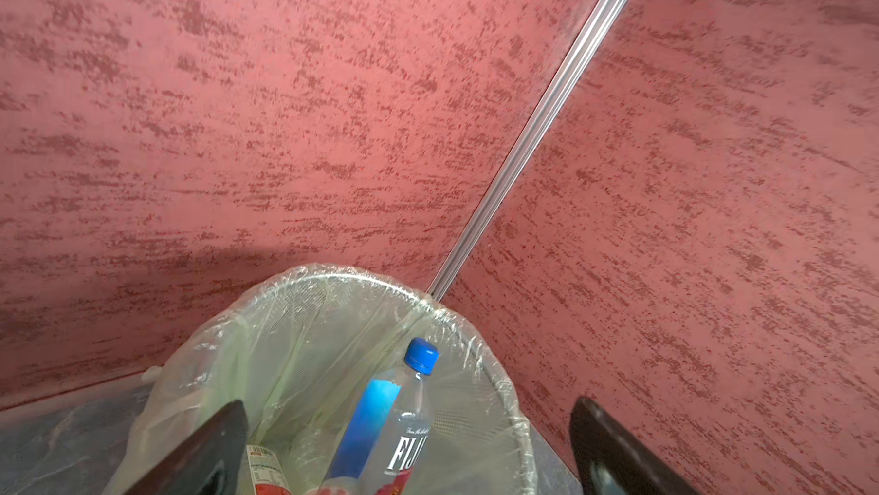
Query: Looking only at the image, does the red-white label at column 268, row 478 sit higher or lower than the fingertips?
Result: The red-white label at column 268, row 478 is lower in the image.
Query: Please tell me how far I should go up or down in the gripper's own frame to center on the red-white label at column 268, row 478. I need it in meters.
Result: You'd move 0.277 m down.
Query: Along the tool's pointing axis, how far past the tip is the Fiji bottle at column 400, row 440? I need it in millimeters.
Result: About 94 mm, forward only.
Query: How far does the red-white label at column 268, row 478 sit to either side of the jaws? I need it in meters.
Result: 0.141 m left, more or less.
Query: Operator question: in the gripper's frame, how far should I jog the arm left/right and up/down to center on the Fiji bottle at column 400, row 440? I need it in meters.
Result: You'd move 0.004 m left and 0.156 m down.
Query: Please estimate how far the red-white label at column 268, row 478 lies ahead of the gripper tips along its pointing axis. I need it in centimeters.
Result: About 13.5 cm.
